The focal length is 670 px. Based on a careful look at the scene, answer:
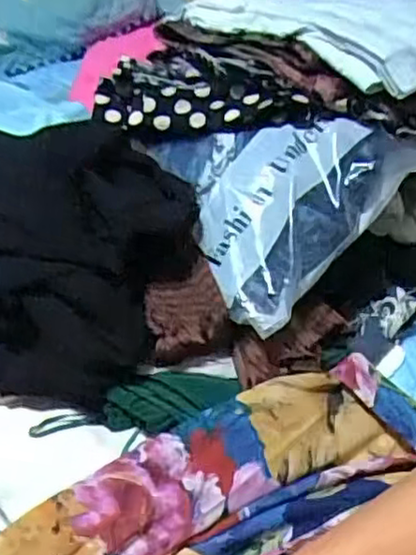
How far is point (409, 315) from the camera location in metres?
0.658

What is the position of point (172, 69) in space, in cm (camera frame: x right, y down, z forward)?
(-2.9, -18.8, 66.9)

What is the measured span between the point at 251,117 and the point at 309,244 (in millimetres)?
131

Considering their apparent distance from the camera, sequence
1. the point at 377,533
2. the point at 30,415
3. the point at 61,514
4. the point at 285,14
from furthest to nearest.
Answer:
the point at 285,14
the point at 30,415
the point at 61,514
the point at 377,533

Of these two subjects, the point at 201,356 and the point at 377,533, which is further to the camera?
the point at 201,356

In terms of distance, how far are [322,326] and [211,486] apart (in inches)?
6.96

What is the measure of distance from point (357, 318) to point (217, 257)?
0.165 meters

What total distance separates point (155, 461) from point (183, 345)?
4.05 inches

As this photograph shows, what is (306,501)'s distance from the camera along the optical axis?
501mm

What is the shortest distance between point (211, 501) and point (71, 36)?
1001mm

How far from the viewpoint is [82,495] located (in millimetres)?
485

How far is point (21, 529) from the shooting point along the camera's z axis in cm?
47.4

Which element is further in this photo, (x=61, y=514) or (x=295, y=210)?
(x=295, y=210)

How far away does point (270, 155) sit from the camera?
605 millimetres

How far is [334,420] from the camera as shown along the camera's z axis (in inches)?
21.60

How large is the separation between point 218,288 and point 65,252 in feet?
0.402

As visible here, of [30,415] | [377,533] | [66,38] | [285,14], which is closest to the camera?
[377,533]

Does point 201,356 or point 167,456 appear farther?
point 201,356

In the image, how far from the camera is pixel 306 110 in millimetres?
604

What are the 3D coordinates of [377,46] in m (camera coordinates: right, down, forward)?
(0.141, -0.187, 0.578)

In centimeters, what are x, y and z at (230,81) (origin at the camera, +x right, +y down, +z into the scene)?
(2.3, -17.3, 64.2)

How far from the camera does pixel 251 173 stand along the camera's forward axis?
0.605 m

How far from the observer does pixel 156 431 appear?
1.743ft
